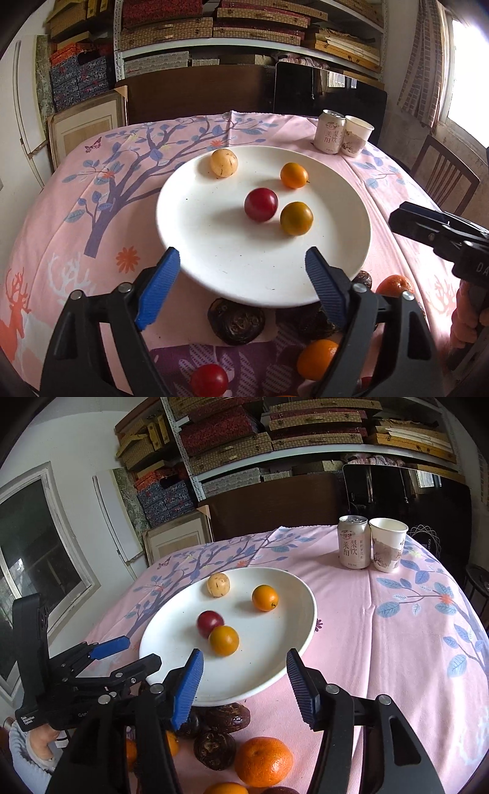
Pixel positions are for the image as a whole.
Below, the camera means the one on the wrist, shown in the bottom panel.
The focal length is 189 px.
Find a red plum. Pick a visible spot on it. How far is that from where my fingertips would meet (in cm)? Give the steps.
Where the fingertips would meet: at (247, 657), depth ≈ 12.9 cm
Red plum: at (208, 623), depth ≈ 24.6 cm
Forward = object depth − fingertip depth = 24.6 − 12.9 = 11.7 cm
Right of the fingertips ≈ -5.0 cm
Down from the fingertips ≈ -1.3 cm
Distance = √(forward² + right² + down²) = √(11.7² + (-5.0)² + (-1.3)²) = 12.8 cm
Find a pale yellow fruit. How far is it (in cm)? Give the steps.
Position in the image: (217, 585)
Edge pixels: (215, 573), (222, 596)
Apparent size = √((222 − 215)² + (596 − 573)²) = 24 px
Actual size ≈ 4.3 cm
Distance = focal length × actual size / apparent size = 189 × 4.3 / 24 = 33.9 cm
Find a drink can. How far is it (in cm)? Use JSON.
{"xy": [353, 541], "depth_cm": 27.0}
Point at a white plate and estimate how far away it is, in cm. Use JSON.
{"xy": [284, 641], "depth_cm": 22.2}
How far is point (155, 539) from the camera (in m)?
1.313
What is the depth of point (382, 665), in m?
0.157
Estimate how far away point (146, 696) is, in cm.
6.6
